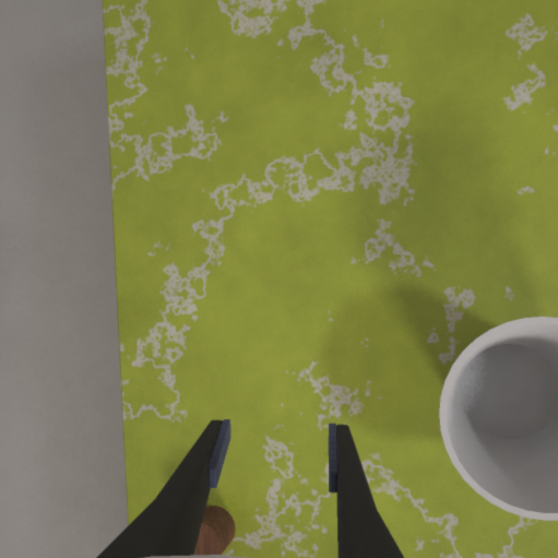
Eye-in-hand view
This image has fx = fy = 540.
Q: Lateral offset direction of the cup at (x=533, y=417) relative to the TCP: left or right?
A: right
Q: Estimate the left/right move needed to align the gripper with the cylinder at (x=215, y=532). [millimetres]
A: 50 millimetres left
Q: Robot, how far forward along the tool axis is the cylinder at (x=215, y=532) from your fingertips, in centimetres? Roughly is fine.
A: 12 centimetres
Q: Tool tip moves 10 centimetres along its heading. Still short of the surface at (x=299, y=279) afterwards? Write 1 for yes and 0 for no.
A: 1
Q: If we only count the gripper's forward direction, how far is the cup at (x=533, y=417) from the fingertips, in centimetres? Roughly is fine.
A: 14 centimetres
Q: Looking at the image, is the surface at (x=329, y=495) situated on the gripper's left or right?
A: right
